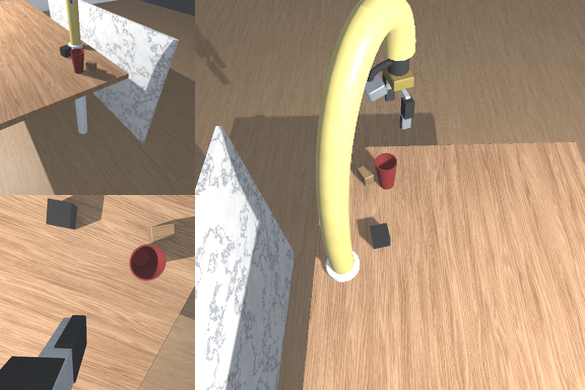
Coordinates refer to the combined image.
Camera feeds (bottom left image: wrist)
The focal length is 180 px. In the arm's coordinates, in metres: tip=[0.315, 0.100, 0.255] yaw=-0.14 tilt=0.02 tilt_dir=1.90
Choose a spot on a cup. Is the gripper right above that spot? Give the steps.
Cup: pixel (147, 262)
Where the gripper would land: (128, 266)
Offset right in the image: about 0.045 m
Offset up in the image: about 0.011 m
Image right, in the arm's axes = (cos(yaw), sin(yaw)) = (cos(-0.14), sin(-0.14)) = (0.990, -0.140)
Image up, in the arm's axes = (-sin(yaw), cos(yaw)) = (0.140, 0.990)
Move = offset right * image right + offset up * image up = 0.045 * (0.990, -0.140) + 0.011 * (0.140, 0.990) = (0.046, 0.005) m
New position = tip + move = (0.315, 0.100) + (0.046, 0.005) = (0.361, 0.105) m
Length of the move = sqrt(0.046^2 + 0.005^2) = 0.046 m
Lined up (within 0.02 m)? 0.046 >= 0.02, so no
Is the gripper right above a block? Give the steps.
Block: pixel (161, 232)
Where the gripper would land: (128, 266)
Offset right in the image: about 0.063 m
Offset up in the image: about 0.076 m
Image right, in the arm's axes = (cos(yaw), sin(yaw)) = (cos(-0.14), sin(-0.14)) = (0.990, -0.140)
Image up, in the arm's axes = (-sin(yaw), cos(yaw)) = (0.140, 0.990)
Move = offset right * image right + offset up * image up = 0.063 * (0.990, -0.140) + 0.076 * (0.140, 0.990) = (0.073, 0.066) m
New position = tip + move = (0.315, 0.100) + (0.073, 0.066) = (0.388, 0.166) m
Length of the move = sqrt(0.073^2 + 0.066^2) = 0.098 m
Lined up (within 0.02 m)? 0.098 >= 0.02, so no
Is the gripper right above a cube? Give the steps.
Cube: pixel (61, 213)
Where the gripper would land: (128, 266)
Offset right in the image: about -0.141 m
Offset up in the image: about 0.107 m
Image right, in the arm's axes = (cos(yaw), sin(yaw)) = (cos(-0.14), sin(-0.14)) = (0.990, -0.140)
Image up, in the arm's axes = (-sin(yaw), cos(yaw)) = (0.140, 0.990)
Move = offset right * image right + offset up * image up = -0.141 * (0.990, -0.140) + 0.107 * (0.140, 0.990) = (-0.125, 0.126) m
New position = tip + move = (0.315, 0.100) + (-0.125, 0.126) = (0.190, 0.226) m
Length of the move = sqrt((-0.125)^2 + 0.126^2) = 0.177 m
Lined up (within 0.02 m)? 0.177 >= 0.02, so no
